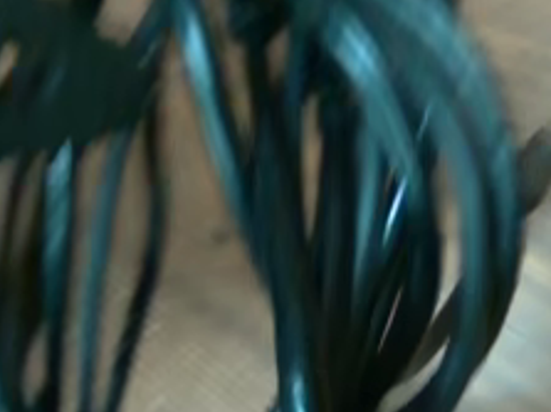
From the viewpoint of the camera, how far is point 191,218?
1.035 feet

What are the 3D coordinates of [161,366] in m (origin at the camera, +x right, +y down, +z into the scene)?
(-0.043, 0.062, 0.310)

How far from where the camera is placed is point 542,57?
0.871ft

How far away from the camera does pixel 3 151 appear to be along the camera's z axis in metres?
0.12

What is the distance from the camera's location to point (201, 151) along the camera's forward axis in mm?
318

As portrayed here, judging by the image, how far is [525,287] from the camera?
25.5 centimetres

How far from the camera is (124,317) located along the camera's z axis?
320mm

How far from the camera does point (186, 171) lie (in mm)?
320

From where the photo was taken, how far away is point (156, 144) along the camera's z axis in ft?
1.07

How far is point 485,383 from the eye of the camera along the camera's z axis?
0.837ft
